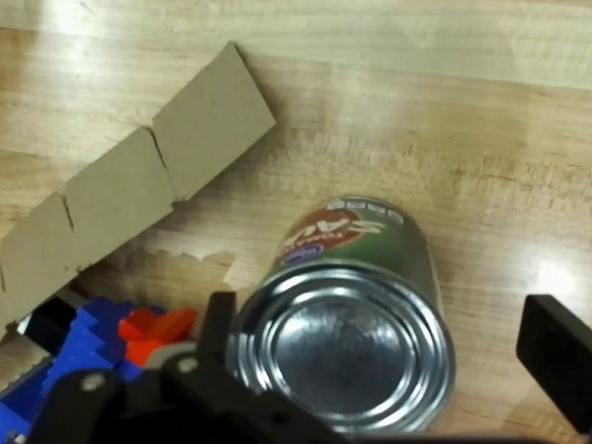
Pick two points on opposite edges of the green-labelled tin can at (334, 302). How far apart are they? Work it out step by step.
True size ≈ 6.0 cm
Opposite edges: (269, 271), (454, 361)
Size in the image = √((454 − 269)² + (361 − 271)²) = 206 px
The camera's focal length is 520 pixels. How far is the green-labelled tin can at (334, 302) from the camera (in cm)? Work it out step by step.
Distance from the camera = focal length × true size / size in the image = 520 × 6.0 / 206 = 15.1 cm
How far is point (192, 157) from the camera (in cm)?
20.3
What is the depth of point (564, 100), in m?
0.185
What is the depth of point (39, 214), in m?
0.238
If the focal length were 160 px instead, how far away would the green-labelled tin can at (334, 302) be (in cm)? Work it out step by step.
Distance from the camera = focal length × true size / size in the image = 160 × 6.0 / 206 = 4.7 cm
